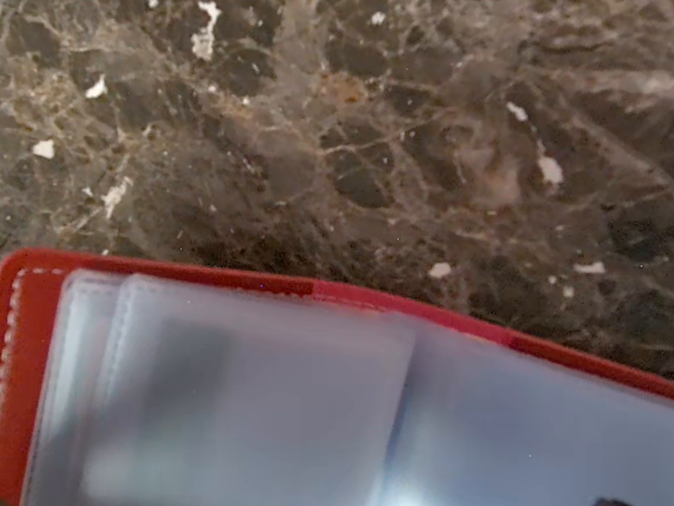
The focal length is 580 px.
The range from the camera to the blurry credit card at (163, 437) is 102 mm.
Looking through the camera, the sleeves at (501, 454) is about 117 mm away.
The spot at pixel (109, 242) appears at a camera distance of 138 mm.
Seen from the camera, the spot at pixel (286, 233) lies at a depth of 130 mm.
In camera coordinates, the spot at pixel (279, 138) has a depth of 128 mm.
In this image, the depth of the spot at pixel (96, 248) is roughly 139 mm.
